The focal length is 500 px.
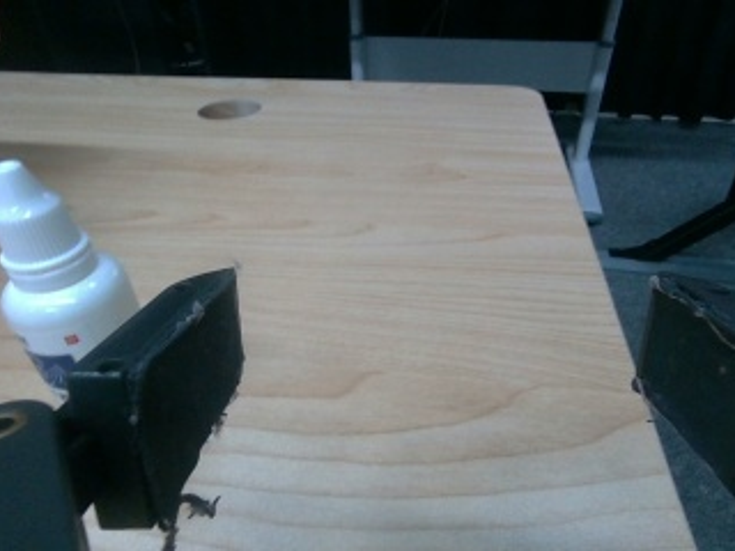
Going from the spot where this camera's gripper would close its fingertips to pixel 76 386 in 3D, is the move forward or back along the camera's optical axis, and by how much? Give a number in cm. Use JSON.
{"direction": "back", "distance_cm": 4.9}

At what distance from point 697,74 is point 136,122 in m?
2.023

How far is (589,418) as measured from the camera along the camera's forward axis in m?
0.158

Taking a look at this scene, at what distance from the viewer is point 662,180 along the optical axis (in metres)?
1.681

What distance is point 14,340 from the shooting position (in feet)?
0.645

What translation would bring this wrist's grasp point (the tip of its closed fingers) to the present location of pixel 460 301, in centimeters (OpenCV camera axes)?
(2.5, 0.5, 9.5)

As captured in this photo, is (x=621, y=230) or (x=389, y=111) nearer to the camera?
(x=389, y=111)

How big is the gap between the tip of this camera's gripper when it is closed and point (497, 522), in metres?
0.067

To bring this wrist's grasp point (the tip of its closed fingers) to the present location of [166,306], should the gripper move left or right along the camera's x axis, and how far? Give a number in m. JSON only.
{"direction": "left", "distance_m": 0.046}

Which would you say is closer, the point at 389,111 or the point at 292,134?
the point at 292,134

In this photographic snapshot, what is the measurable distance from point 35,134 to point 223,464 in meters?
0.339

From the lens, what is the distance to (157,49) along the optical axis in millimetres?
1532

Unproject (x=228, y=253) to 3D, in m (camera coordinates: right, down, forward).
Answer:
(-0.066, -0.010, 0.241)

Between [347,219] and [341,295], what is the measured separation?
0.063 m

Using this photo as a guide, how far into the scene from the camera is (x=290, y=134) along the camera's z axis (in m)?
0.359

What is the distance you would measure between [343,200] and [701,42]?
199.1cm

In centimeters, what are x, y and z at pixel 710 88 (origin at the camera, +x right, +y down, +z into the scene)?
(126.4, -68.9, 176.7)

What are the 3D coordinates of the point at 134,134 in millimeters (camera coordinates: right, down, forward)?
(-167, -102, 366)

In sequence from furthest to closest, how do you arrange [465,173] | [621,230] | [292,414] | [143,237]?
[621,230] > [465,173] > [143,237] > [292,414]

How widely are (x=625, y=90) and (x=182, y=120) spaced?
6.162 feet

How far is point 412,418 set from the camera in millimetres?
161

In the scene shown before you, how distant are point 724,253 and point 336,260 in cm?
145.0

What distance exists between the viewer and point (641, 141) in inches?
76.67

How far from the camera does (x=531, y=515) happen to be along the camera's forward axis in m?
0.133

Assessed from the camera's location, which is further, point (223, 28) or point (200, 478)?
point (223, 28)

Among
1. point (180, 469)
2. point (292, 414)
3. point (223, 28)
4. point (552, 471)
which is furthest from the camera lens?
point (223, 28)

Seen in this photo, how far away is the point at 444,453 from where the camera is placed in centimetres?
15.0
